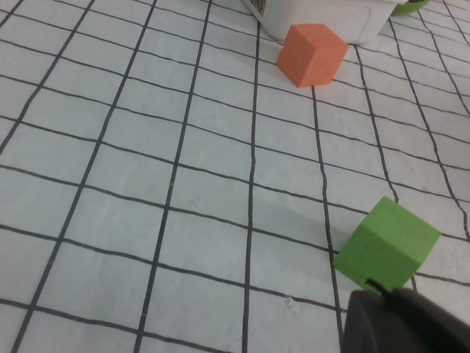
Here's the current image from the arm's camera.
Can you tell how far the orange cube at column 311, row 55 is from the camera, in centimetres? That's 38 cm.
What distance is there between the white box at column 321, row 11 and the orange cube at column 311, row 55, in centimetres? Looks like 7 cm.
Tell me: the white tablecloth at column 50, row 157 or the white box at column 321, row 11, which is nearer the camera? That's the white tablecloth.
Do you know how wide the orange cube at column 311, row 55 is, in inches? Best guess: 2 in.
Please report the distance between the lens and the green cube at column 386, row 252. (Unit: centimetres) The camera is 25 cm from the green cube at column 386, row 252.
